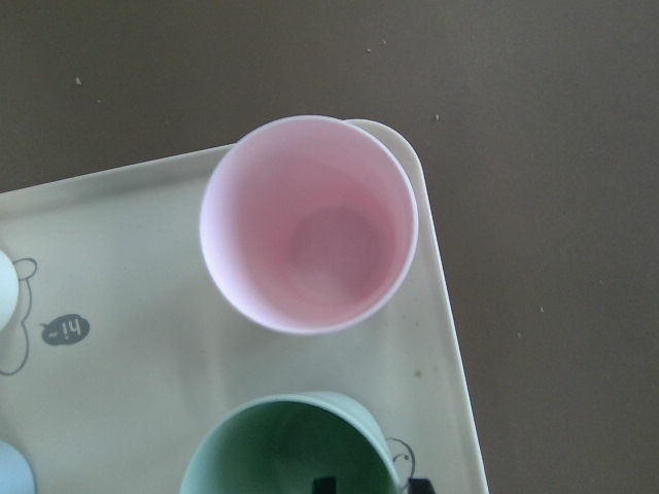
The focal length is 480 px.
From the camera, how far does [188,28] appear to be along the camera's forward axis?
10.86 inches

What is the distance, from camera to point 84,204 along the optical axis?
0.880 ft

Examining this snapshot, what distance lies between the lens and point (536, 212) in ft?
0.776

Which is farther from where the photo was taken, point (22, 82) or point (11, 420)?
point (22, 82)

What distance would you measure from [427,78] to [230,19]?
11.9 centimetres

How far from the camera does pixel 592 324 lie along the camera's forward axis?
226 millimetres

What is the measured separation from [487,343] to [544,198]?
7.7cm

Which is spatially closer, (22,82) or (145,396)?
(145,396)

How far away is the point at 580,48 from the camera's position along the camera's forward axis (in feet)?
0.801

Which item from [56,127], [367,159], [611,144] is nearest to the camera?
[367,159]

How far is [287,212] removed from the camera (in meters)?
0.230

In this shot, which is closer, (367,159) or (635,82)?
(367,159)

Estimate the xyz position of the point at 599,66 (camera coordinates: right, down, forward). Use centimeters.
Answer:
(13.7, -9.1, 24.2)

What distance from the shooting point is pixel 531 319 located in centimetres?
23.0

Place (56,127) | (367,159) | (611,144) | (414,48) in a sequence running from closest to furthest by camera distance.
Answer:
1. (367,159)
2. (611,144)
3. (414,48)
4. (56,127)

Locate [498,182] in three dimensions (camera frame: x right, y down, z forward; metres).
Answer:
(0.085, -0.032, 0.241)

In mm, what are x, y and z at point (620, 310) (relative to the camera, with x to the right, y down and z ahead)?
(137, 31, 225)

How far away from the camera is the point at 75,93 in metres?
0.280

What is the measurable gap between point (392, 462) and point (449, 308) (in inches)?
3.09

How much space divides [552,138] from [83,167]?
256mm

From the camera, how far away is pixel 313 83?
0.857 feet

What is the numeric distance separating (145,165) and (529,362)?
22.6 centimetres

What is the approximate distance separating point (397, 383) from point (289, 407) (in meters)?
0.054
